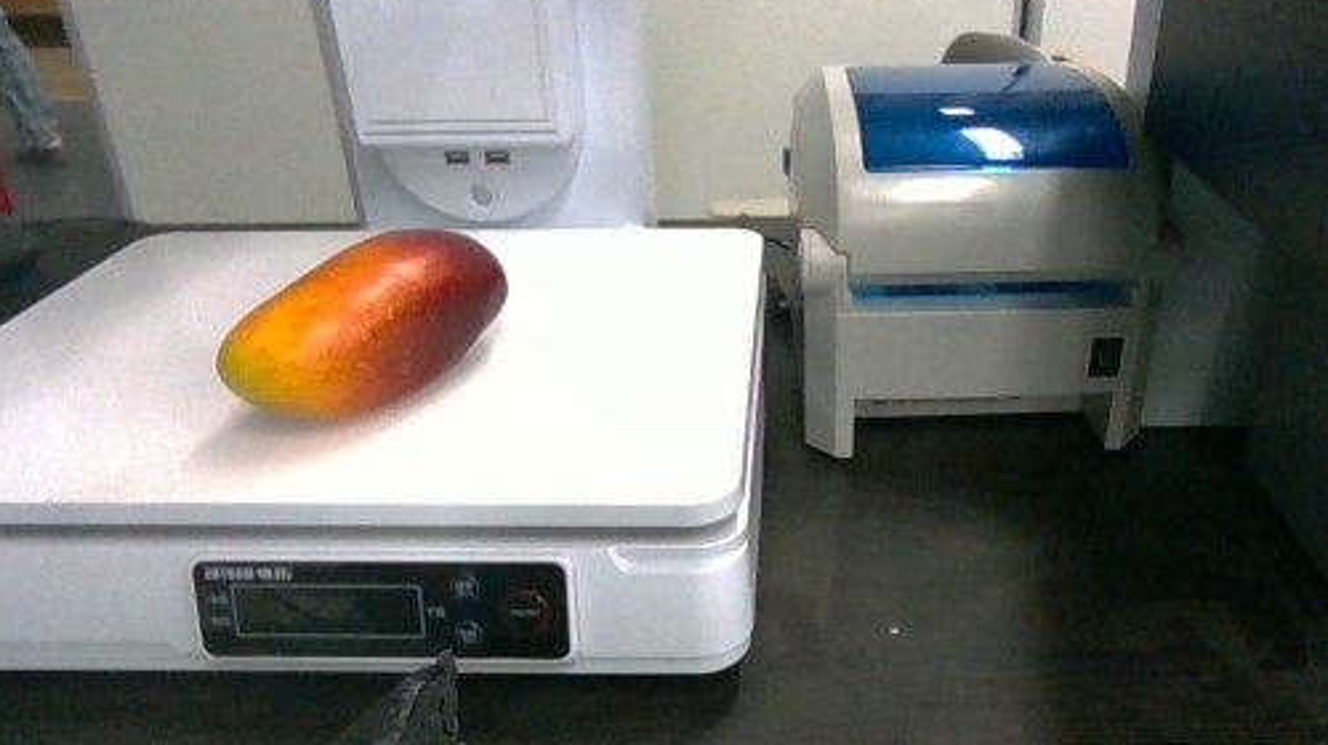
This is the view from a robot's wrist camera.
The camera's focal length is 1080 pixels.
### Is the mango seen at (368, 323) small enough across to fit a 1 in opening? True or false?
False.

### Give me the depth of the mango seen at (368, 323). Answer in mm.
392 mm.

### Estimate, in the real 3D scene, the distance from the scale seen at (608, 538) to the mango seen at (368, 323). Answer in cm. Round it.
12 cm or so.

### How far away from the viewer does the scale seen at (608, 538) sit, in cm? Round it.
Around 37 cm.

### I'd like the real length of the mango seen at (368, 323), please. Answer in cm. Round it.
close to 11 cm

